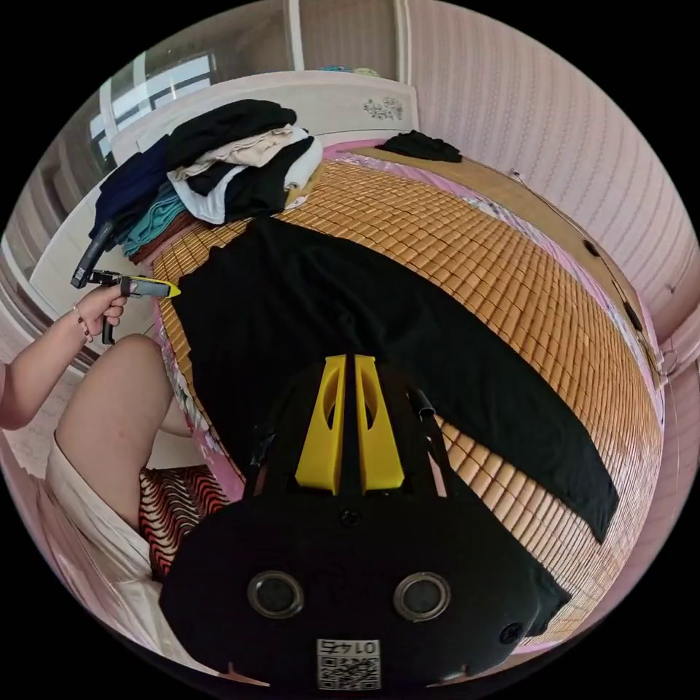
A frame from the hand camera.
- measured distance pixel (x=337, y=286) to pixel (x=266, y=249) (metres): 0.192
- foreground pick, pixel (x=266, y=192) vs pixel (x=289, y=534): pixel (x=289, y=534)
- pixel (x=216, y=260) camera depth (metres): 0.362
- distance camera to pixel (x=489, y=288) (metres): 0.333
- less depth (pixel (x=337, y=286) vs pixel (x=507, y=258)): pixel (x=337, y=286)
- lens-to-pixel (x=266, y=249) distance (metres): 0.361
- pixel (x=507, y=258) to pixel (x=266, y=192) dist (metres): 0.596
